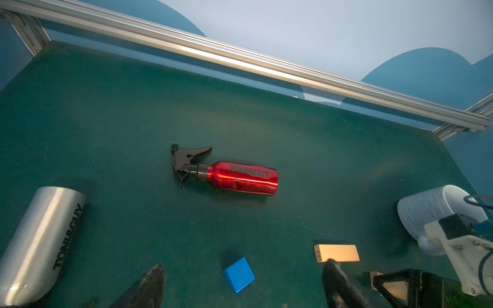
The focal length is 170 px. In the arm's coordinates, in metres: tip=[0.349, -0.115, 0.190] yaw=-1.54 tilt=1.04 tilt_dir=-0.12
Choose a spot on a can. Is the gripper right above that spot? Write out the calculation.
Can: pixel (40, 240)
Where the gripper would land: (209, 278)
Gap right in the image ≈ -0.188 m
Gap up in the image ≈ 0.034 m
Image right, in the arm's axes = (cos(yaw), sin(yaw)) = (cos(-1.54), sin(-1.54)) = (0.031, -1.000)
Image up, in the arm's axes = (-sin(yaw), cos(yaw)) = (1.000, 0.031)
Move = gap right * image right + gap up * image up = -0.188 * (0.031, -1.000) + 0.034 * (1.000, 0.031) = (0.028, 0.189) m
New position = tip + move = (0.349, -0.115) + (0.028, 0.189) = (0.377, 0.074) m
Distance to move = sqrt(0.028^2 + 0.189^2) = 0.191 m
Lined up (within 0.02 m)? 0.191 >= 0.02, so no
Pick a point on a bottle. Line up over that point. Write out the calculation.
Bottle: pixel (243, 177)
Where the gripper would land: (209, 278)
Gap right in the image ≈ 0.037 m
Gap up in the image ≈ 0.127 m
Image right, in the arm's axes = (cos(yaw), sin(yaw)) = (cos(-1.54), sin(-1.54)) = (0.031, -1.000)
Image up, in the arm's axes = (-sin(yaw), cos(yaw)) = (1.000, 0.031)
Move = gap right * image right + gap up * image up = 0.037 * (0.031, -1.000) + 0.127 * (1.000, 0.031) = (0.128, -0.033) m
New position = tip + move = (0.349, -0.115) + (0.128, -0.033) = (0.477, -0.148) m
Distance to move = sqrt(0.128^2 + (-0.033)^2) = 0.132 m
Lined up before moving (within 0.02 m)? 0.132 >= 0.02, so no
